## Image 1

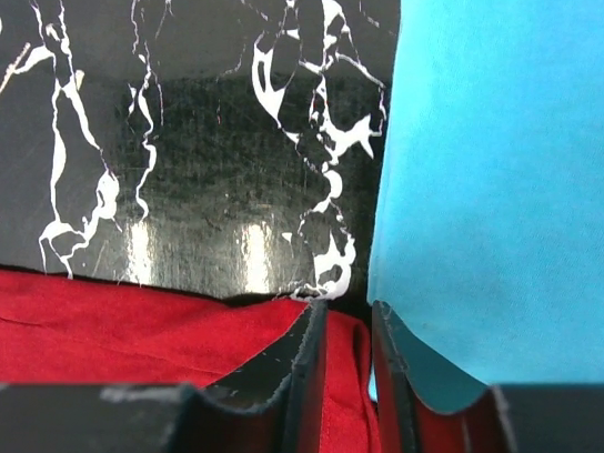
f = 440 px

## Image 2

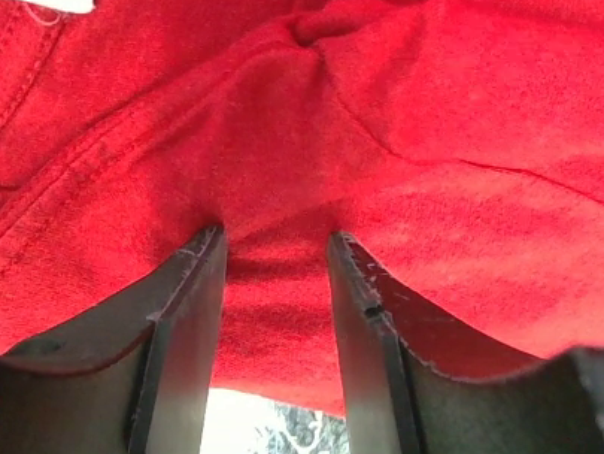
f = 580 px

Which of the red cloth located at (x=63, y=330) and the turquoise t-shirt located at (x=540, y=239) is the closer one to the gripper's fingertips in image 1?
the turquoise t-shirt

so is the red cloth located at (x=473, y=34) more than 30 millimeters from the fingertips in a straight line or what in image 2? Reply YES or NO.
YES

